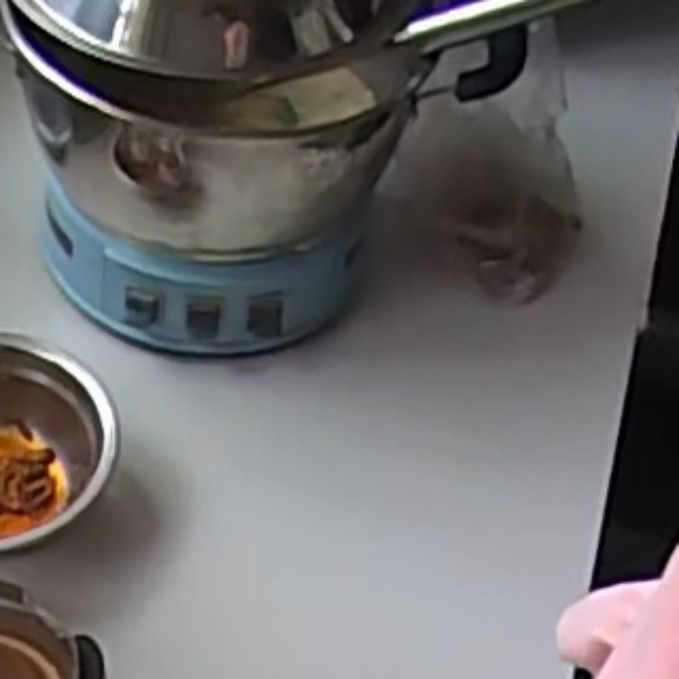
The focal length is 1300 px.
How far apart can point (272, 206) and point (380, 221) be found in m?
0.15

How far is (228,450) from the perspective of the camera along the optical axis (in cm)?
76.9

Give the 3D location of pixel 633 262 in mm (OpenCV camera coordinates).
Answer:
(205, -53, 954)

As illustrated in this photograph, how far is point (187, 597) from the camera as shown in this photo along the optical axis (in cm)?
72.5

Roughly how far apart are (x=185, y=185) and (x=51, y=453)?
17.6cm

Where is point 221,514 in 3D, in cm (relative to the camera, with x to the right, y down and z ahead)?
(-6.8, 10.2, 74.8)

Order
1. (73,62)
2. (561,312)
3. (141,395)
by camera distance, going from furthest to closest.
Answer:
1. (561,312)
2. (141,395)
3. (73,62)

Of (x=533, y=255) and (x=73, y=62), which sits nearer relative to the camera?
(x=73, y=62)

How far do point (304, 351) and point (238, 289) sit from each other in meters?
0.07

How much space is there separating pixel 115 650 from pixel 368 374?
0.793 ft

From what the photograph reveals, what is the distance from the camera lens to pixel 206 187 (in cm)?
71.5

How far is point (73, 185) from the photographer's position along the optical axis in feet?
2.56

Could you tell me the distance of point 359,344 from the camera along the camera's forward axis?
2.742 ft

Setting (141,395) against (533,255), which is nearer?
(141,395)

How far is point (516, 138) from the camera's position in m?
0.85

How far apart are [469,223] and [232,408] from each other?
22.3 cm

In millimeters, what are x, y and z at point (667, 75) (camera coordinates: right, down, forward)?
(252, -203, 1069)

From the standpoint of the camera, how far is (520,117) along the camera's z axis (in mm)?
834

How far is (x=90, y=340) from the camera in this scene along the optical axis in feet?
2.71

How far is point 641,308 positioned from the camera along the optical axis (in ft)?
3.04

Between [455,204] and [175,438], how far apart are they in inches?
10.40

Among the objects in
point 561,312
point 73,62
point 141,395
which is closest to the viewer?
point 73,62
